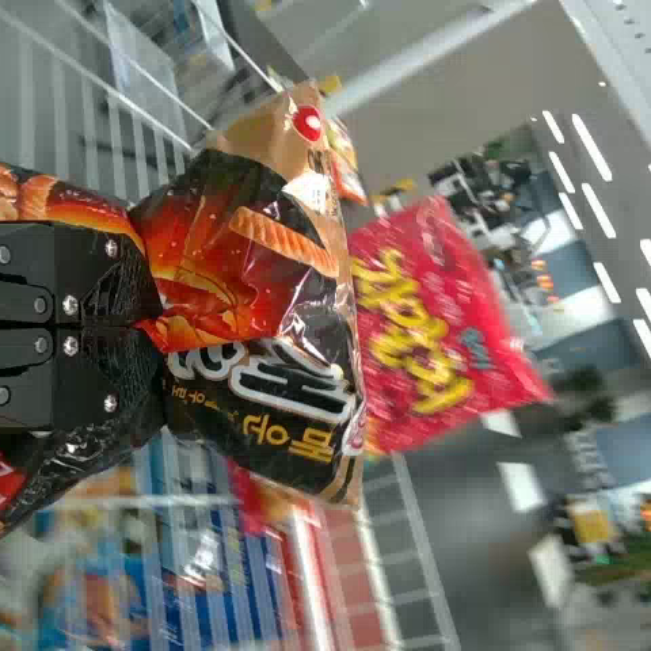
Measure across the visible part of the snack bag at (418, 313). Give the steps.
True span ≈ 16.0 cm
Endpoints: (383, 218), (460, 424)
Apparent span = √((460 − 383)² + (424 − 218)²) = 220 px
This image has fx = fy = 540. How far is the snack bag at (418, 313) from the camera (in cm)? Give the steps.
Depth = focal length × true span / apparent span = 540 × 16.0 / 220 = 39.3 cm
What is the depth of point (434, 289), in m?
0.384
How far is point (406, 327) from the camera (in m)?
0.373
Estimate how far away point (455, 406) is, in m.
0.361
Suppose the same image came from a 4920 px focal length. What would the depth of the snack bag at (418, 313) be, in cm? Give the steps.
Depth = focal length × true span / apparent span = 4920 × 16.0 / 220 = 357.8 cm
